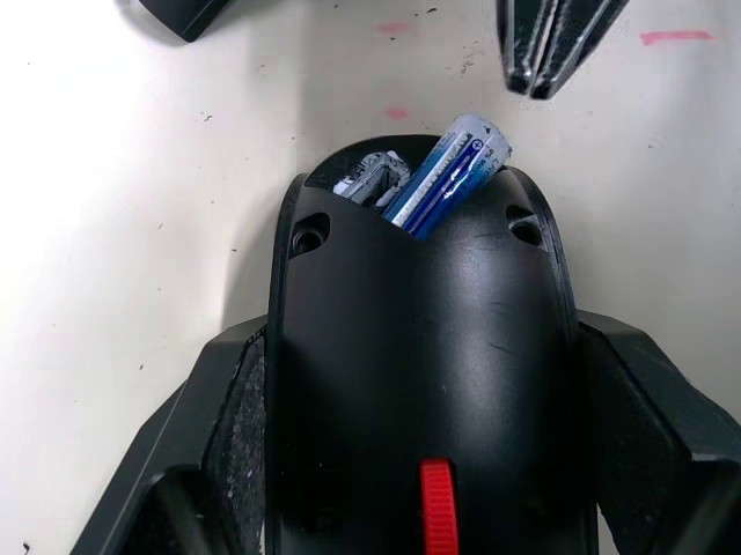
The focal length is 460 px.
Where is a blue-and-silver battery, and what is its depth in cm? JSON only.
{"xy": [471, 150], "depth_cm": 9.5}
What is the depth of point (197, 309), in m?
0.106
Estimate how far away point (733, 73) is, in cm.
12.9
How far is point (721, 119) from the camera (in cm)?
12.3
